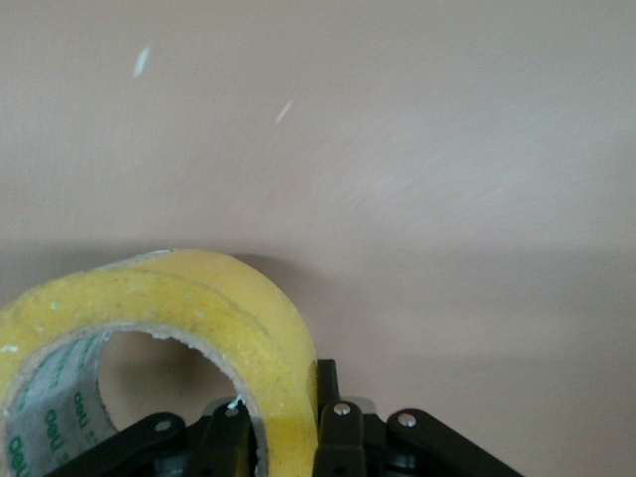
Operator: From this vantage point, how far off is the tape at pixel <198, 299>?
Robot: I'd say 4.1 inches.
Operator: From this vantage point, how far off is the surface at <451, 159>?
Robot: I'd say 7.2 inches.
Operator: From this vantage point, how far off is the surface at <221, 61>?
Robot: I'd say 6.8 inches.
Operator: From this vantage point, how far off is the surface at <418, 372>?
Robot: I'd say 7.4 inches.
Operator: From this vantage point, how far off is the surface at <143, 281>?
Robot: I'd say 4.1 inches.
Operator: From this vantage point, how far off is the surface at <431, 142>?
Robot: I'd say 7.2 inches.
